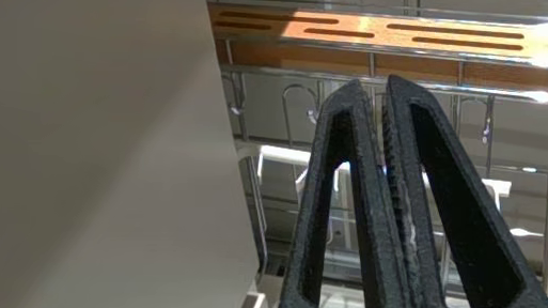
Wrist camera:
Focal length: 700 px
* **3D distance between the spot at <75, 123> and the spot at <35, 176>:** 1.3 inches
* **further back: the spot at <209, 210> or the spot at <75, 123>:** the spot at <209, 210>
* **the spot at <514, 62> vs the spot at <35, 176> depth delta:** 9.9 inches
* **line length the spot at <514, 62> to the spot at <160, 255>:** 12.4 inches
* **closer to camera (the spot at <333, 59> vs the spot at <160, 255>):** the spot at <160, 255>
* **the spot at <209, 210> to the spot at <333, 59> dist:** 7.7 inches
* **the spot at <160, 58> camera range:** 14.8 inches
